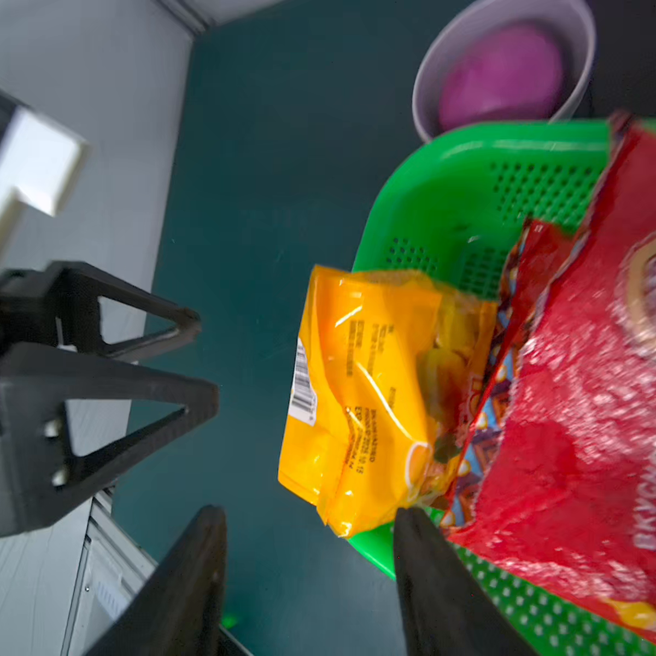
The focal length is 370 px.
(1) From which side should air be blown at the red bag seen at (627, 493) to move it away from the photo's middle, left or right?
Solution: left
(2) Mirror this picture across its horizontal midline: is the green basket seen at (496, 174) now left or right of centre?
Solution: right
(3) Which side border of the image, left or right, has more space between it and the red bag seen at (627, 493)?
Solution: left
